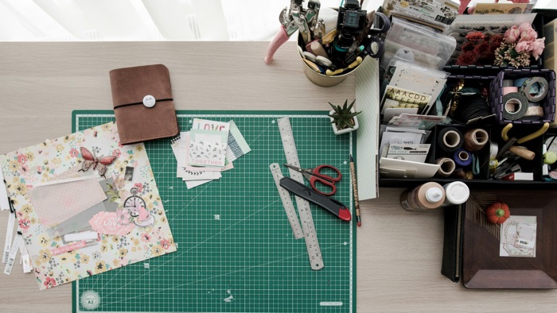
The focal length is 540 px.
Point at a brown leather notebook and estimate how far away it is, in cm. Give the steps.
Position in the image: (143, 103)
Edge pixels: (135, 67), (151, 139)
Span in the image = √((151 - 135)² + (139 - 67)²) = 74 px
True span ≈ 15.1 cm
Distance = focal length · true span / span in the image = 540 · 15.1 / 74 = 110.2 cm
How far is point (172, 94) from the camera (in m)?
1.118
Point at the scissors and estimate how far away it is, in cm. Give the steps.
Position in the image: (319, 177)
Edge pixels: (284, 164), (336, 182)
Span in the image = √((336 - 284)² + (182 - 164)²) = 55 px
True span ≈ 11.3 cm
Distance = focal length · true span / span in the image = 540 · 11.3 / 55 = 110.9 cm
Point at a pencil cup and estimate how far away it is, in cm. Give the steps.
Position in the image: (318, 75)
Edge pixels: (298, 55), (340, 83)
Span in the image = √((340 - 298)² + (83 - 55)²) = 50 px
True span ≈ 10.0 cm
Distance = focal length · true span / span in the image = 540 · 10.0 / 50 = 108.0 cm
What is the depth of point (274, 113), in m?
1.129
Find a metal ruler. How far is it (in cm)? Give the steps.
Position in the image: (301, 202)
Edge pixels: (282, 117), (318, 268)
Span in the image = √((318 - 282)² + (268 - 117)²) = 155 px
True span ≈ 32.2 cm
Distance = focal length · true span / span in the image = 540 · 32.2 / 155 = 112.2 cm
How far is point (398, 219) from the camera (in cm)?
112.1
